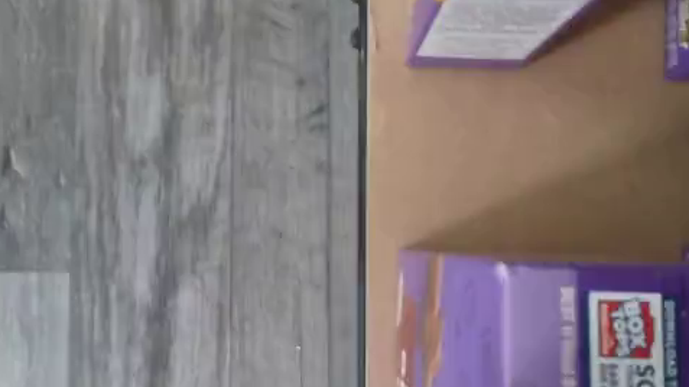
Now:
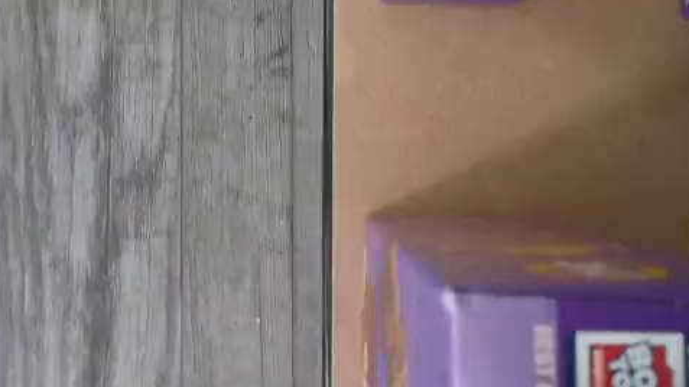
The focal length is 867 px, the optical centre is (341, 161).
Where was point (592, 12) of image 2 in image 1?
[588, 76]
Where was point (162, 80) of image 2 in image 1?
[216, 136]
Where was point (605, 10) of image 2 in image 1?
[599, 75]
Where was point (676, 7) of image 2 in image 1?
[661, 71]
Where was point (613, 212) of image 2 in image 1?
[610, 248]
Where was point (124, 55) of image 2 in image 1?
[184, 115]
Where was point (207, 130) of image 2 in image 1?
[254, 179]
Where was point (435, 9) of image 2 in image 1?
[453, 74]
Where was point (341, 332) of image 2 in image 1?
[374, 352]
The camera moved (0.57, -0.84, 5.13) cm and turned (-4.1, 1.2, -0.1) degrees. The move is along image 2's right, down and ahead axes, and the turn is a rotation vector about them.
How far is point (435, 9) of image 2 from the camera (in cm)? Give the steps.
Match in image 1: (453, 74)
Lens distortion: small
Corrected for the turn = (453, 74) rotated by (4.1, -1.2, 0.1) degrees = (436, 11)
Disparity in y = 11 - 9 = 2 px, too small to triangulate
Depth ≈ 30.5 cm
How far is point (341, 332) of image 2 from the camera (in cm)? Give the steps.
Match in image 1: (374, 352)
Lens distortion: small
Corrected for the turn = (374, 352) rotated by (4.1, -1.2, 0.1) degrees = (355, 288)
Disparity in y = 288 - 332 = -44 px
Pixels from centre = 288 - 161 = 127 px
Depth = (focal length * move down - pixels from centre * move ahead) / disparity = (867 * (-0.84) - 127 * 5.13) / (-44) = (-728.28 - 651.51) / (-44) = -1379.79 / (-44) = 31.4 cm
